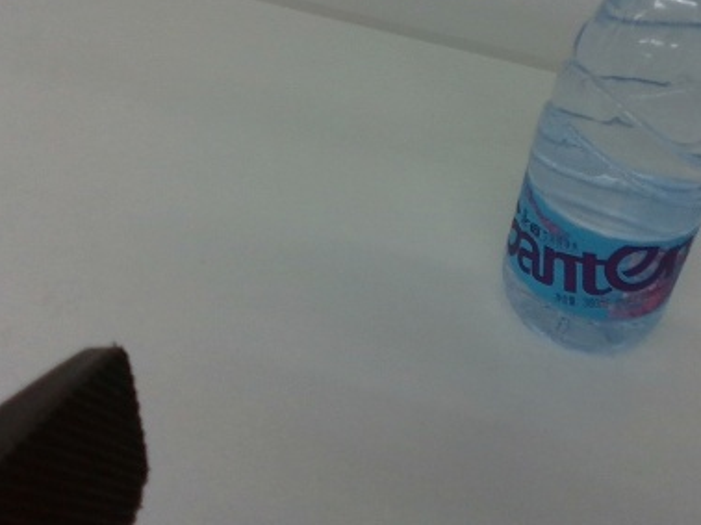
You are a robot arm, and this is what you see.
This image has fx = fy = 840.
Gripper aimed at the bottle at x=629, y=153, within 3.4 centimetres? True or false?
Answer:
False.
Along the approach axis, how far is the bottle at x=629, y=153 ahead of the jaws, in cm? A rough figure will do. Write numbers in words.
Answer:
Fifteen centimetres.
